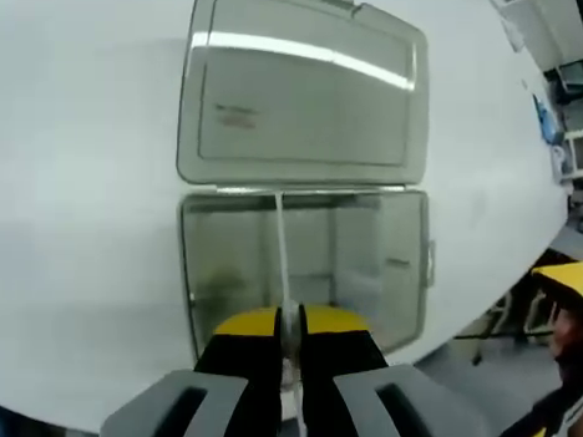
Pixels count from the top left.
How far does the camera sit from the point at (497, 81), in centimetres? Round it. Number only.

37

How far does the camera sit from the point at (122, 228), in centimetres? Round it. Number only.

14

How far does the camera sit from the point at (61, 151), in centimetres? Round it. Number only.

12

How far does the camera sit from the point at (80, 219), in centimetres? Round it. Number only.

13

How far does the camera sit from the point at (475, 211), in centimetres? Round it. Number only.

29

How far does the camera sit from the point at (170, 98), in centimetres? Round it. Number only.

15

